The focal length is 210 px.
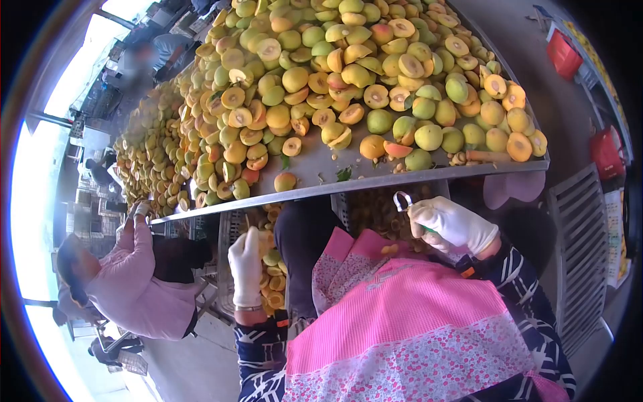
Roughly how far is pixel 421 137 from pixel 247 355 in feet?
1.850

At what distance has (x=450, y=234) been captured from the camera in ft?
0.846

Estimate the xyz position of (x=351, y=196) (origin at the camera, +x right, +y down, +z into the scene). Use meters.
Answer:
(0.095, -0.061, 0.788)

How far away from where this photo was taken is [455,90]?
1.057ft

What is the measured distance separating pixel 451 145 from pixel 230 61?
1.939 ft

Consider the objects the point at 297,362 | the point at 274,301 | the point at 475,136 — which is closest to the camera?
the point at 297,362

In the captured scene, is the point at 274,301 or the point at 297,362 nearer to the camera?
the point at 297,362

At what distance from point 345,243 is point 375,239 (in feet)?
0.296

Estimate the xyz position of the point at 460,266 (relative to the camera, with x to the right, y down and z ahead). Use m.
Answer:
(0.239, 0.096, 0.303)

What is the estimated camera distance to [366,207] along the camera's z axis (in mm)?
739

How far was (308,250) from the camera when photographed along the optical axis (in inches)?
17.74

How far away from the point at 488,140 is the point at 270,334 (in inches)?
24.93

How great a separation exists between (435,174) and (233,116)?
0.486m

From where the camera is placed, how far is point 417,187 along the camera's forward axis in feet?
2.217

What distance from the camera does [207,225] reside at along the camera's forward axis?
38.39 inches

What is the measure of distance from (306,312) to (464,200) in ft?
2.299

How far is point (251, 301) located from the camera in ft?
1.156

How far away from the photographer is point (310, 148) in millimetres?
537

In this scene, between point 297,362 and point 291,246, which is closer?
point 297,362

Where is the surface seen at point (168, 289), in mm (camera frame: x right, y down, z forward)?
(-680, 330, 646)

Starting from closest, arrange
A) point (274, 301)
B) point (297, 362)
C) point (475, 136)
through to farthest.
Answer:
point (297, 362) < point (475, 136) < point (274, 301)

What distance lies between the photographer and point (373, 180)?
412mm
